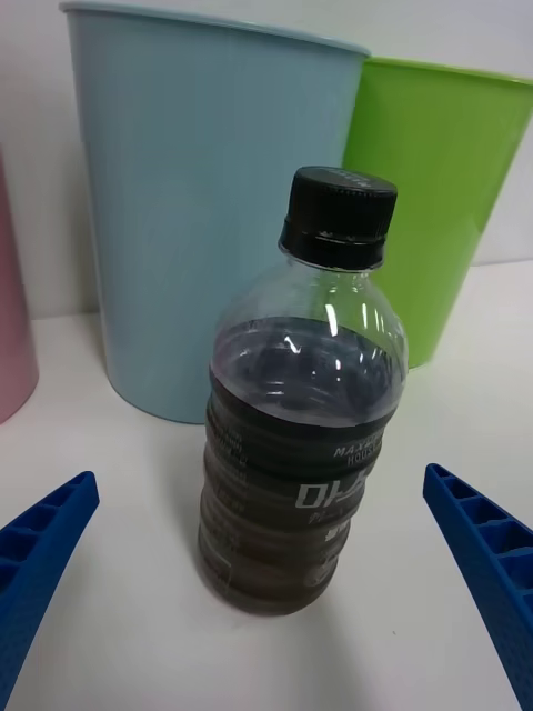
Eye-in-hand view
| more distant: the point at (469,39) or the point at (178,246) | the point at (469,39) |
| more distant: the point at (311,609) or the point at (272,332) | the point at (311,609) |
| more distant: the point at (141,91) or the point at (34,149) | the point at (34,149) |
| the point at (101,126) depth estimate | 215 mm |
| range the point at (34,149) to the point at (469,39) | 417 mm |
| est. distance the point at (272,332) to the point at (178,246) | 118 mm |
